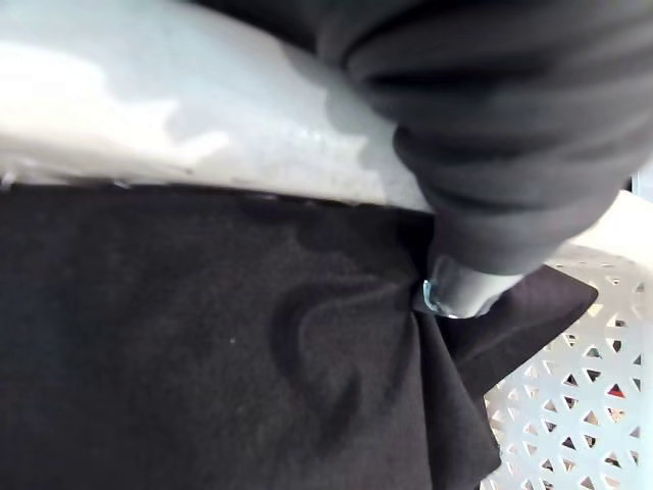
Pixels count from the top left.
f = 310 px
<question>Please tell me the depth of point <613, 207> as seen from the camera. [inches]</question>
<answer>about 4.0in</answer>
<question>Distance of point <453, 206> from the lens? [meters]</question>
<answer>about 0.075m</answer>
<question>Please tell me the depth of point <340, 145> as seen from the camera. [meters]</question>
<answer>about 0.075m</answer>
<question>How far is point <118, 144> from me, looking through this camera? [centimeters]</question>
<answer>about 6.5cm</answer>
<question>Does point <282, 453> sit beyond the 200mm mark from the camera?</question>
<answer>no</answer>
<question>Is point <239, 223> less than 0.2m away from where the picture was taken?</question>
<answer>yes</answer>
